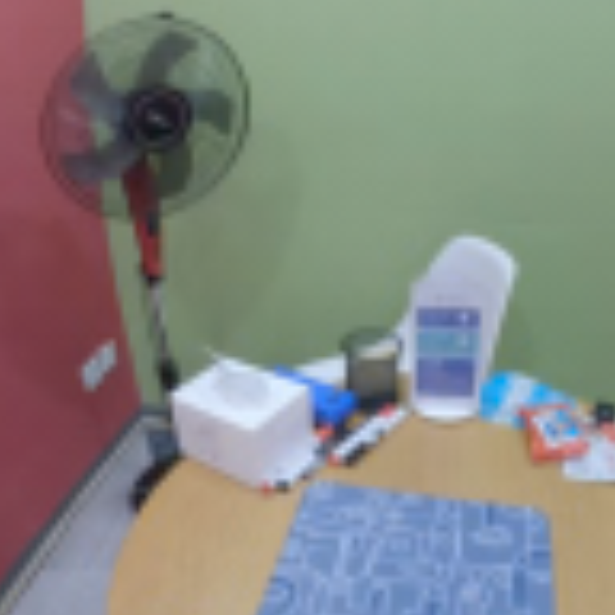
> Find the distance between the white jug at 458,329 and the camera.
75.3 centimetres
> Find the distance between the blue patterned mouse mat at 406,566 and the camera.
54.2 centimetres
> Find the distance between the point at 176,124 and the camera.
105.5 centimetres
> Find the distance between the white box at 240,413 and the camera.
66.3 centimetres
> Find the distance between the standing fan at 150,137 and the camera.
105.2 centimetres
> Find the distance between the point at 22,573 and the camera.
133.4 centimetres
